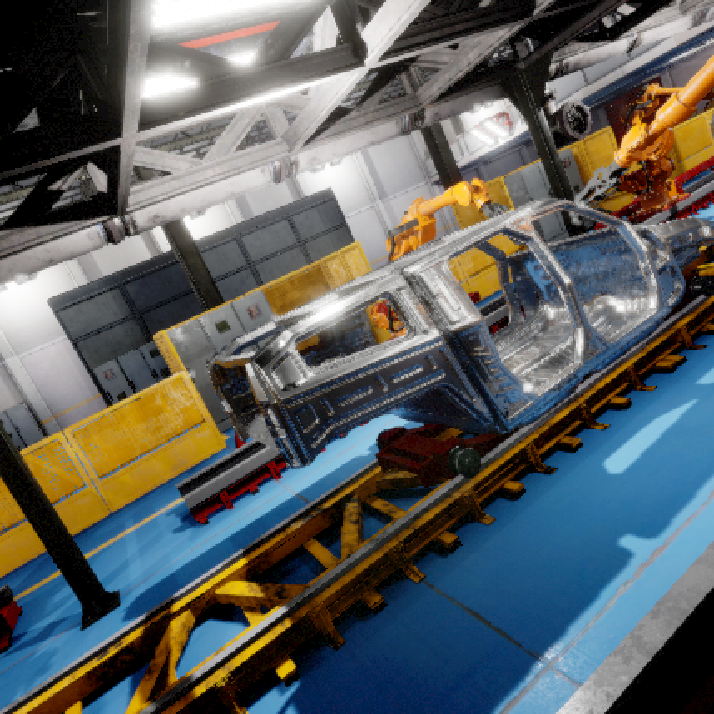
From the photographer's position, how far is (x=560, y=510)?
351 centimetres

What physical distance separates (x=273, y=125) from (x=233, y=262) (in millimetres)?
12349

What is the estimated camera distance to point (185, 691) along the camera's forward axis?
10.2ft

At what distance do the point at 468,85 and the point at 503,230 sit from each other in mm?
4245

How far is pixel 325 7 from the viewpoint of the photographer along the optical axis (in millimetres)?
4172

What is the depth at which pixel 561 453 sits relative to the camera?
4161 millimetres

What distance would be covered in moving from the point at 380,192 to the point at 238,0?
28724 mm

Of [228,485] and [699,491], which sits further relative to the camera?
[228,485]

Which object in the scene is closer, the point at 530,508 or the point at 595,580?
the point at 595,580

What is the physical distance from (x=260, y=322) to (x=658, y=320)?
7.80m

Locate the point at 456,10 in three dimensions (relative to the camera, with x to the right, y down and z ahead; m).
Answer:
(0.90, -3.10, 4.73)

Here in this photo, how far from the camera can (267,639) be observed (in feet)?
10.6

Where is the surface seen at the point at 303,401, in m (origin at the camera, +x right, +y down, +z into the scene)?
(-0.31, 0.26, 3.11)

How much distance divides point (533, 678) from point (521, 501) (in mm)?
1468

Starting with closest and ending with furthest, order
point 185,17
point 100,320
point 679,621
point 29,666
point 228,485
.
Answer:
point 679,621, point 185,17, point 29,666, point 228,485, point 100,320

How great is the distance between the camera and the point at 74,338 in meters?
15.9

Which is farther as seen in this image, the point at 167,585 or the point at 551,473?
the point at 167,585

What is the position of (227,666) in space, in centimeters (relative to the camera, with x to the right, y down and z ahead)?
(-76, 183, 317)

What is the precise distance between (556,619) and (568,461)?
1543mm

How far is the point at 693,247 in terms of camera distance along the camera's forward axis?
5124 millimetres

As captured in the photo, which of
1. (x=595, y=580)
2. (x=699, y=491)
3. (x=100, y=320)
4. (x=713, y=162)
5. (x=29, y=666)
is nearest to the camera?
(x=595, y=580)

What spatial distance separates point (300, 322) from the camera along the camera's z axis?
3.33 metres

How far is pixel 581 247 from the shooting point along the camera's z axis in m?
5.27
